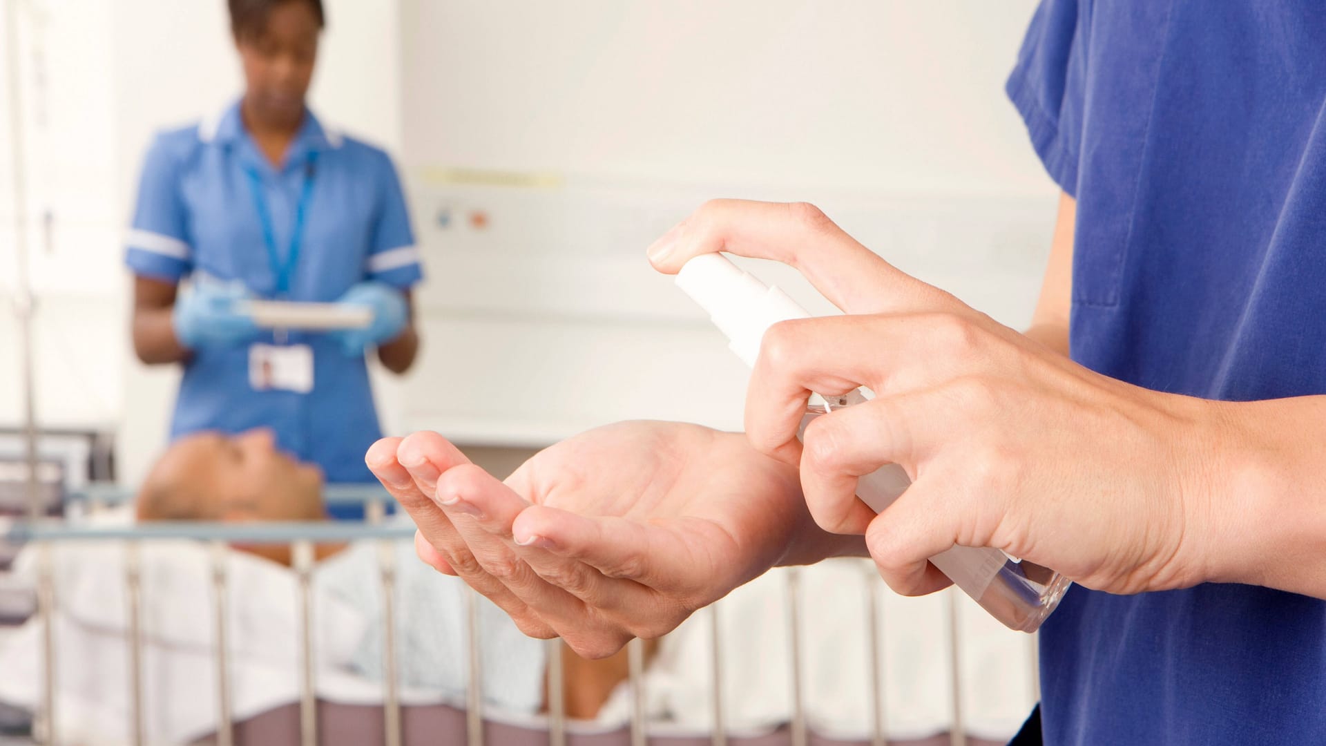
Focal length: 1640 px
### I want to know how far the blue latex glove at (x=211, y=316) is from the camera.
7.5 ft

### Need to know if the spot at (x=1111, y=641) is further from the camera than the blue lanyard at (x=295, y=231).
No

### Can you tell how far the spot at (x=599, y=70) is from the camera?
9.5 ft

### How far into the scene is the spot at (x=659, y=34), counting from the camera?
9.5 ft

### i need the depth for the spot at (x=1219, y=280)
3.5 ft

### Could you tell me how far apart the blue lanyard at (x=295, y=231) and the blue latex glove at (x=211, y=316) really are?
0.7 ft

